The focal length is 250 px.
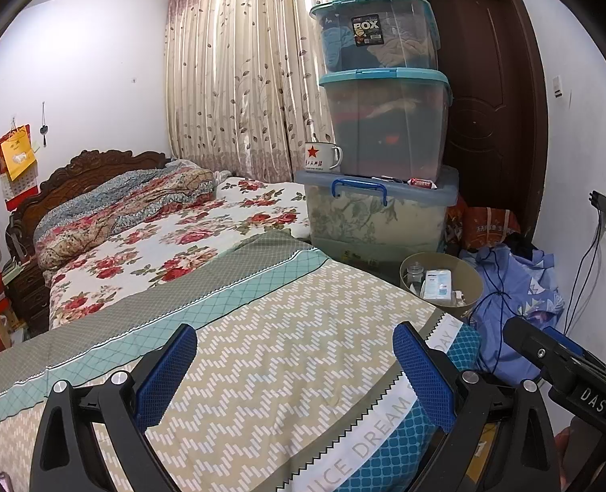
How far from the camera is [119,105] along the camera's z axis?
1.548 m

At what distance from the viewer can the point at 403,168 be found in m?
0.600

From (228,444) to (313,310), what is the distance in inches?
10.57

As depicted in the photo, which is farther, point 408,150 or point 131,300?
point 408,150

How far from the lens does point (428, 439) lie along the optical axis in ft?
0.630

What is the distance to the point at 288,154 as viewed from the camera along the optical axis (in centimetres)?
148.1

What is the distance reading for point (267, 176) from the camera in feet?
5.464

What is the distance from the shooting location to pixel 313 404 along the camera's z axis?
0.840 feet

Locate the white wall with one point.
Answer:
(82, 71)

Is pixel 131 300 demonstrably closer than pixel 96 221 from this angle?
Yes

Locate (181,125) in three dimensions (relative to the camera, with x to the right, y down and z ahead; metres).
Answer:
(-1.144, -1.176, 1.941)

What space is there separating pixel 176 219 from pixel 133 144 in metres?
1.401

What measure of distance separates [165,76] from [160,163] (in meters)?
0.982

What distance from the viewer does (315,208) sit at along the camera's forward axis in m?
0.738

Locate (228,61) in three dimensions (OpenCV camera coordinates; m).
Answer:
(-0.533, -1.380, 1.376)

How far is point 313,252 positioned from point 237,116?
1.404 meters

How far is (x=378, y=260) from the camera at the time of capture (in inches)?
26.62

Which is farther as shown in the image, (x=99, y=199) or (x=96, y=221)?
(x=99, y=199)
